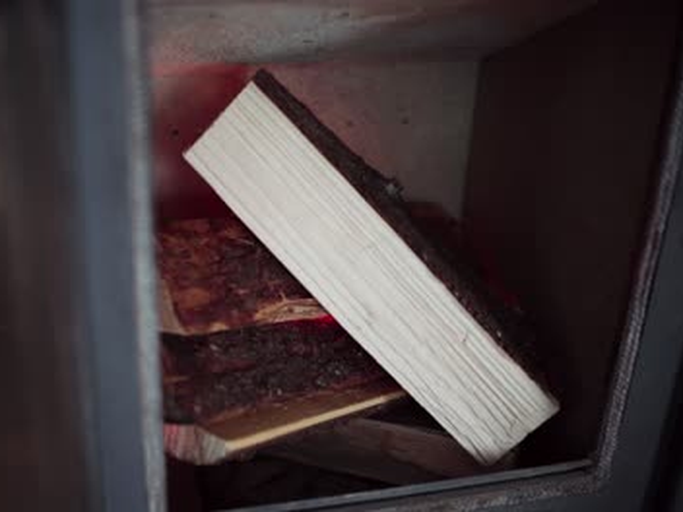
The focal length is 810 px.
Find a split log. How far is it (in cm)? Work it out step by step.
Location: (371, 266)
Endpoints: (227, 107), (526, 433)
Size in the image = √((526 − 227)² + (433 − 107)²) = 442 px
True size ≈ 28.0 cm
Depth = focal length × true size ÷ size in the image = 810 × 28.0 ÷ 442 = 51.3 cm
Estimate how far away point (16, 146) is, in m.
0.41
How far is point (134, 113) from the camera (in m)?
0.38
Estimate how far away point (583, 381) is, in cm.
53.8
